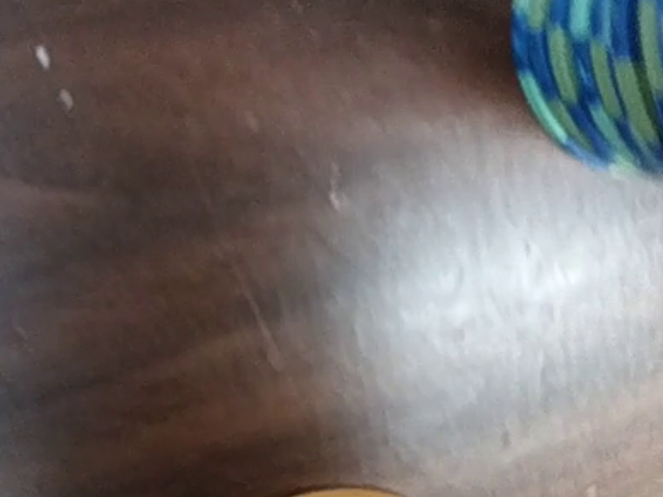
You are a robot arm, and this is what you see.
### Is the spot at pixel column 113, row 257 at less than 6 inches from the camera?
Yep.

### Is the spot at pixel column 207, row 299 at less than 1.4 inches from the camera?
Nope.

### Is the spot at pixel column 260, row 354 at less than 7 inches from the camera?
Yep.

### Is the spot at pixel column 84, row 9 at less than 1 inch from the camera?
Nope.

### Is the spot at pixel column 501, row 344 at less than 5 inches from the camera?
Yep.

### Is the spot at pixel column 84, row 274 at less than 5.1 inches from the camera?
Yep.

